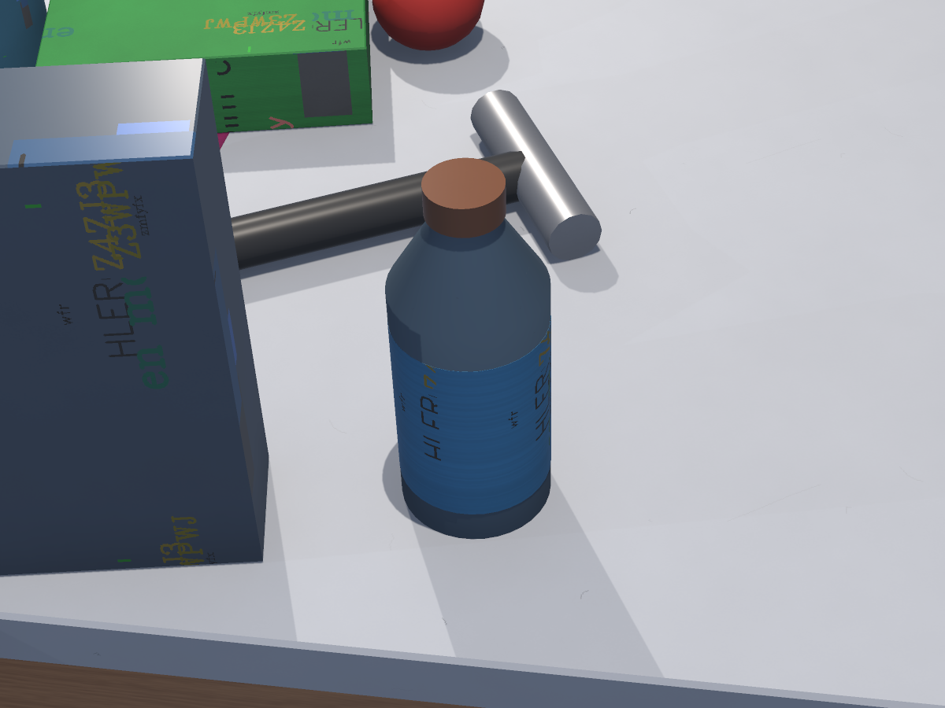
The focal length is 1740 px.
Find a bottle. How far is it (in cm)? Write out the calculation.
Location: (471, 359)
Opposite edges: (390, 348), (550, 348)
Size in pixels = 550 - 390 = 160 px
Physical size ~ 6.0 cm
Distance = focal length * physical size / size in pixels = 1740 * 6.0 / 160 = 65.2 cm
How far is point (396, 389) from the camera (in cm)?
67.0
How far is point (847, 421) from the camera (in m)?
0.74
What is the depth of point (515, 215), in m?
0.85
